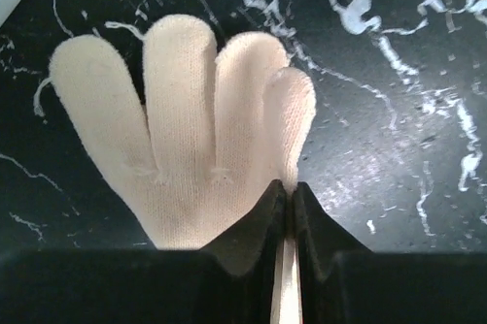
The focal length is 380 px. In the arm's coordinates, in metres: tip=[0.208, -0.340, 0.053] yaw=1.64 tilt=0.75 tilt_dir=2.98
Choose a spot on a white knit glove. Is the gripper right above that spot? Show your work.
White knit glove: pixel (191, 158)
Spot straight below the gripper: (273, 168)
Offset right in the picture ≈ -0.037 m
Offset up in the picture ≈ 0.009 m
Picture right, in the arm's axes = (cos(yaw), sin(yaw)) = (cos(1.64), sin(1.64)) = (-0.069, 0.998)
Picture up, in the arm's axes = (-sin(yaw), cos(yaw)) = (-0.998, -0.069)
Move = offset right × picture right + offset up × picture up = -0.037 × (-0.069, 0.998) + 0.009 × (-0.998, -0.069) = (-0.006, -0.038) m
Target = tip + move = (0.208, -0.340) + (-0.006, -0.038) = (0.202, -0.378) m
Distance to move = √((-0.006)² + (-0.038)²) = 0.038 m
Lined up (within 0.02 m)? 0.038 ≥ 0.02, so no
